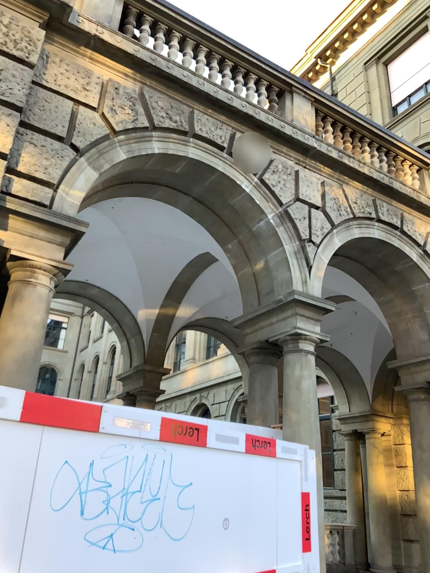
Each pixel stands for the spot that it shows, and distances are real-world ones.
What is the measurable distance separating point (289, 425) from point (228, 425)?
1.41 metres

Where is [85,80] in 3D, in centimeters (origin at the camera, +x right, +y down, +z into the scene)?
(-130, -202, 482)

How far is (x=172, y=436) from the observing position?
10.5 feet

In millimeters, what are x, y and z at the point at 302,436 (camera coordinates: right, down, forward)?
(915, 1619, 4945)

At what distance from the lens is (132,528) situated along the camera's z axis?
2766mm

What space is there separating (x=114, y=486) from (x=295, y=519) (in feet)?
7.41

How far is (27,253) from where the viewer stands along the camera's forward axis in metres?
3.94

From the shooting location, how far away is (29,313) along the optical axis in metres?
3.88

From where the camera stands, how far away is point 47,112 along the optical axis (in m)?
4.38

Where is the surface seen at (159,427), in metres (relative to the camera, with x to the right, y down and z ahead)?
(-0.36, 0.95, 3.08)

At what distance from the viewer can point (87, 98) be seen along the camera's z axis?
4.75 meters

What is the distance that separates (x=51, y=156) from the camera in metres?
4.29

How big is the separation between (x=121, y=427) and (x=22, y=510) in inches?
27.4

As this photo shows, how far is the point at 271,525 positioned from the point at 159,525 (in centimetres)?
136

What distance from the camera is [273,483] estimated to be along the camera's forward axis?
406 centimetres

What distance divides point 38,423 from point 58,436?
14 cm

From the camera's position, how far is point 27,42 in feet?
14.2
